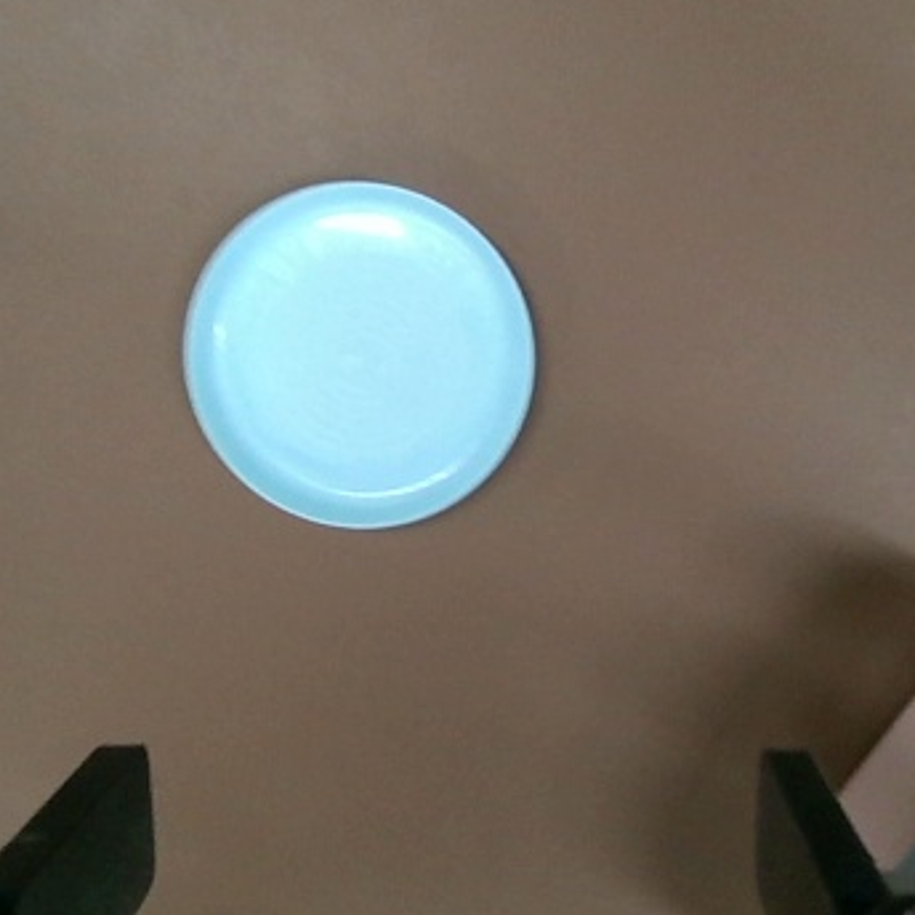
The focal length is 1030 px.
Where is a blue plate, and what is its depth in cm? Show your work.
Pixel: (360, 357)
Edges: (182, 355), (535, 355)
Span in pixels = 535 - 182 = 353 px
True span ≈ 19.0 cm
Distance from the camera = focal length × true span / span in pixels = 1030 × 19.0 / 353 = 55.4 cm
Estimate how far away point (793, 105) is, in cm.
55.6
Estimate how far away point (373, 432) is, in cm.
57.0
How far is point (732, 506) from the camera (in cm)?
58.5
